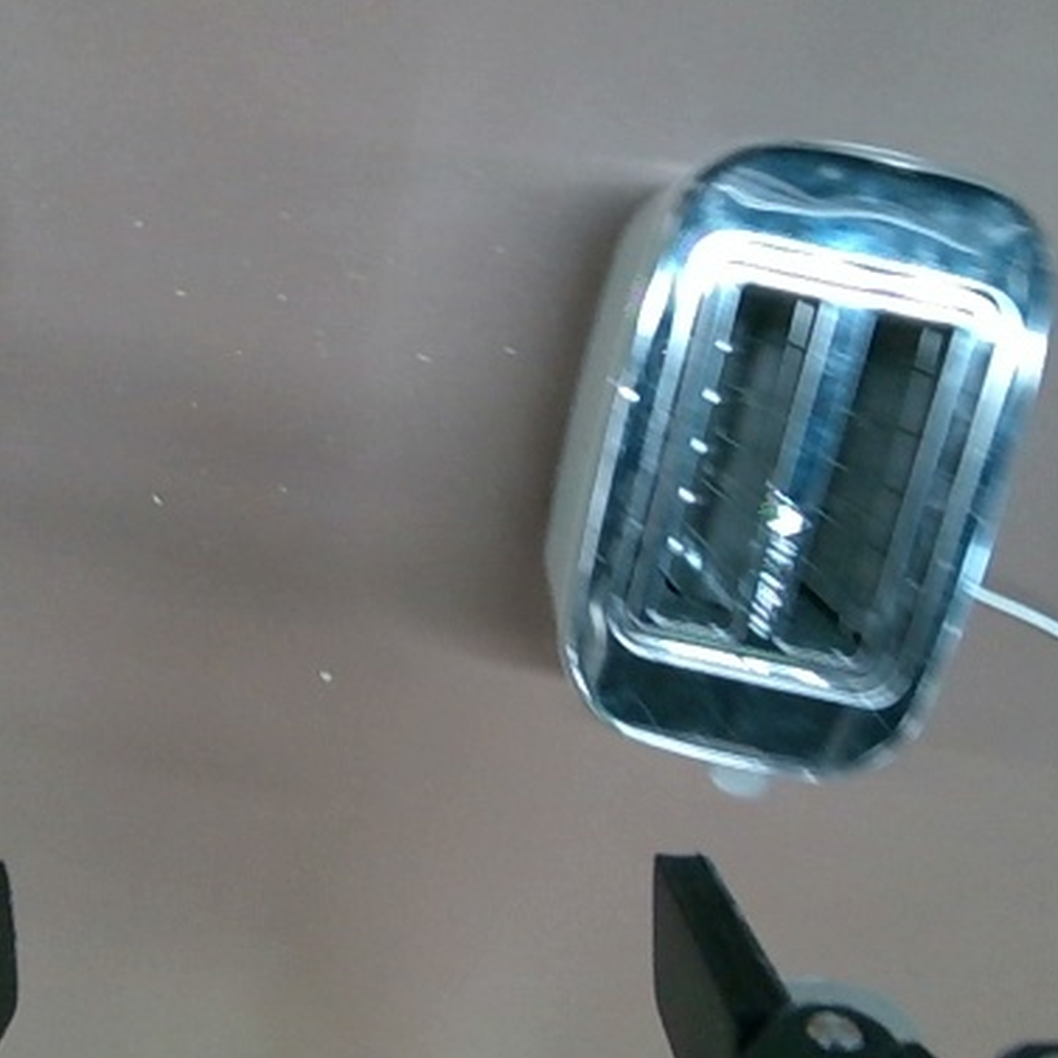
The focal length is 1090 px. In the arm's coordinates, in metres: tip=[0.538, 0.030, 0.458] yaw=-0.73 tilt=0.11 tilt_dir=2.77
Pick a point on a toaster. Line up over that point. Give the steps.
Toaster: at (806, 492)
Spot straight below the gripper: (460, 464)
Gap right in the image ~ 0.140 m
Gap up in the image ~ 0.014 m, after correcting for the viewing angle (in raw pixels, the point is below the landing spot)
Image right, in the arm's axes = (cos(yaw), sin(yaw)) = (cos(-0.73), sin(-0.73)) = (0.745, -0.667)
Image up, in the arm's axes = (-sin(yaw), cos(yaw)) = (0.667, 0.745)
Move = gap right * image right + gap up * image up = 0.140 * (0.745, -0.667) + 0.014 * (0.667, 0.745) = (0.114, -0.083) m
Goal = tip + move = (0.538, 0.030) + (0.114, -0.083) = (0.652, -0.053) m
Length of the move = sqrt(0.114**2 + (-0.083)**2) = 0.141 m
Lined up to begin with (within 0.02 m)? 0.141 >= 0.02, so no
